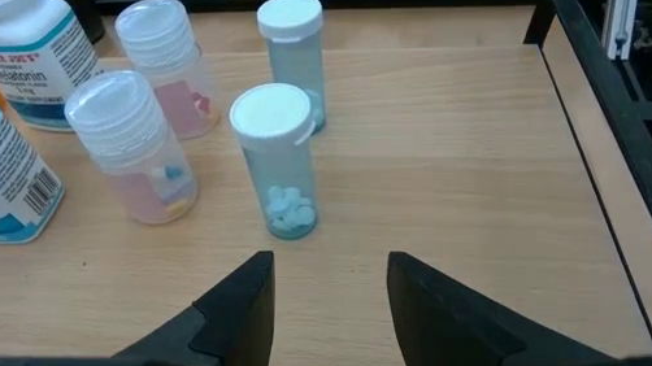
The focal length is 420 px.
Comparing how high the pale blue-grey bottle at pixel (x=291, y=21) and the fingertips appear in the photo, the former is higher.
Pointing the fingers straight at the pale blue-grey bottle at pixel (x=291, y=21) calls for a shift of 1.0 cm left and 6.6 cm up.
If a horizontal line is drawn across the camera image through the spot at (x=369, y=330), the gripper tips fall above it.
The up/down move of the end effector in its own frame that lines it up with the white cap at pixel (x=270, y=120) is 3.4 cm up.
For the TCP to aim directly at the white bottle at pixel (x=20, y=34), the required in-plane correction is 13.2 cm left and 6.2 cm up.
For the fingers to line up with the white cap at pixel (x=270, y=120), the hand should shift 1.6 cm left.
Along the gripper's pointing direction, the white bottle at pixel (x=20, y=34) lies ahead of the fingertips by 10.5 cm.
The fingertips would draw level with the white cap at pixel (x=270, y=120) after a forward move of 3.5 cm.
